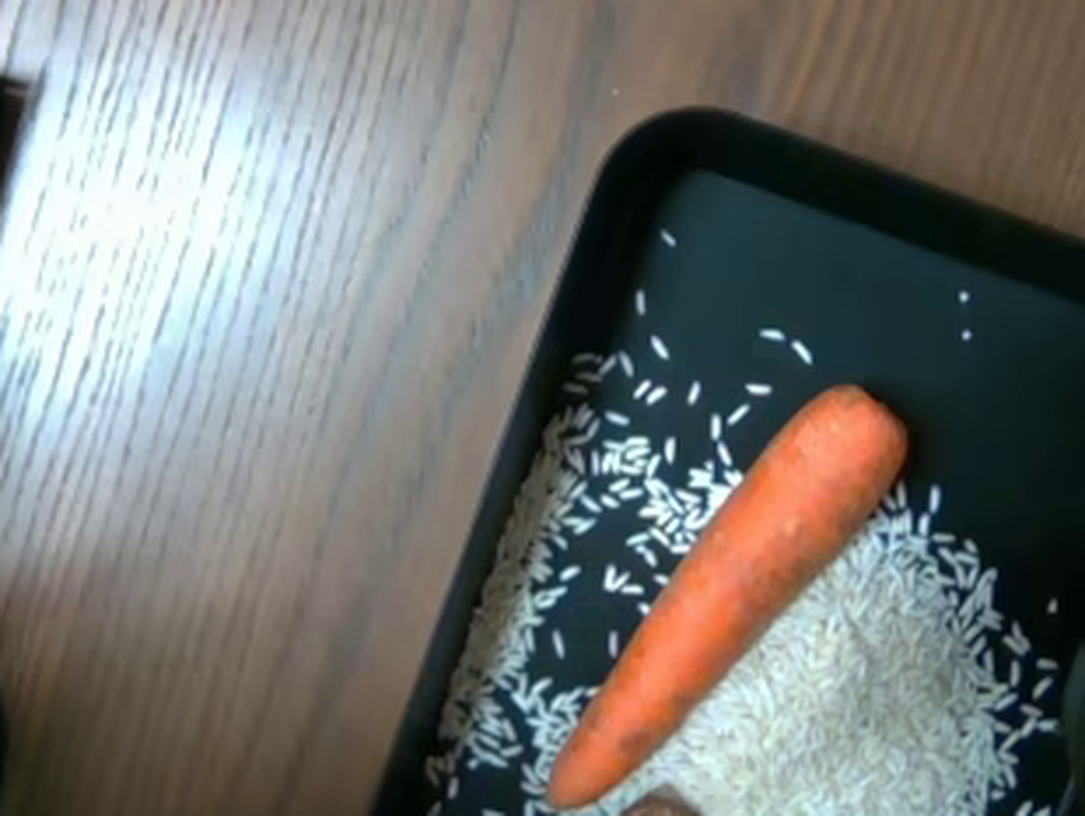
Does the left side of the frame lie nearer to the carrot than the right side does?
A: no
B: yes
A

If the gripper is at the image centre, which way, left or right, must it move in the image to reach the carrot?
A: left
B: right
B

